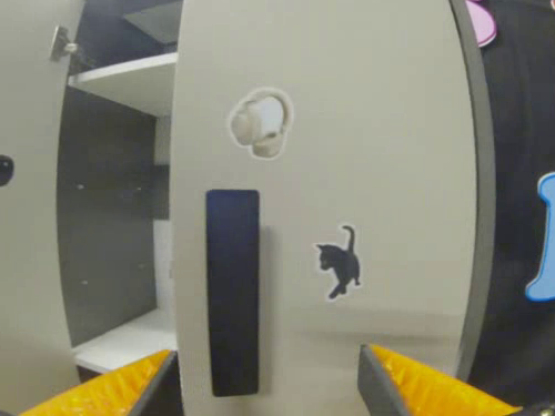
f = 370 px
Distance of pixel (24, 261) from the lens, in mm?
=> 359 millimetres
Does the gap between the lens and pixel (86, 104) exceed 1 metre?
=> no
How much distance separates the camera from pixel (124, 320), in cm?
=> 59.1 centimetres
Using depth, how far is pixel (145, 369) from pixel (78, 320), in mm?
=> 437 millimetres
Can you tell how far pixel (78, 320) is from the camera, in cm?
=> 46.1 centimetres
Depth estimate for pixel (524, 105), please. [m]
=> 0.583 metres
